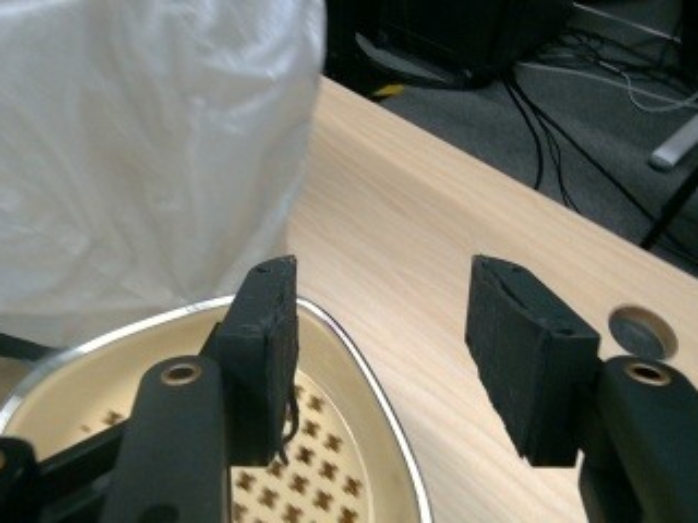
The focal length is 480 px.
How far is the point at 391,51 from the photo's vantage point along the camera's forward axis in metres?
1.81

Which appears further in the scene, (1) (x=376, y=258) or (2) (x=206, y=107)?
(1) (x=376, y=258)

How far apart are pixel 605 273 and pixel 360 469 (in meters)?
0.30

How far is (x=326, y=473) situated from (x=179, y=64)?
6.69 inches

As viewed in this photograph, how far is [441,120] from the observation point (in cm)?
159.6

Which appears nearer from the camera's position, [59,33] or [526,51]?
[59,33]

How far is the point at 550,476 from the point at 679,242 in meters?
1.28

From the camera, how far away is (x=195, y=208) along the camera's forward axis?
0.724 feet

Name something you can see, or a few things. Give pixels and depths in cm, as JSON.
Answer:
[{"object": "liner", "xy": [77, 142], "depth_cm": 16.7}]

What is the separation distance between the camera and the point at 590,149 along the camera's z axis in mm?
1530

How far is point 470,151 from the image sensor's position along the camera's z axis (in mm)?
1503

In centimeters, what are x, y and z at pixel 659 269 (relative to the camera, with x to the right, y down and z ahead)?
(26.3, 0.6, 40.3)

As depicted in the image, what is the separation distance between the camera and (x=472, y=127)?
1.58 metres

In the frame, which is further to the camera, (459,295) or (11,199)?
(459,295)

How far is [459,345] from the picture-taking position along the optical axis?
1.139 ft

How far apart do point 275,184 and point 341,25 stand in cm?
154.3

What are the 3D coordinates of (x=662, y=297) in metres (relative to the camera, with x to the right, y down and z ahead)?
(0.252, 0.029, 0.383)

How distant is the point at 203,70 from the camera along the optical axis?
7.23 inches
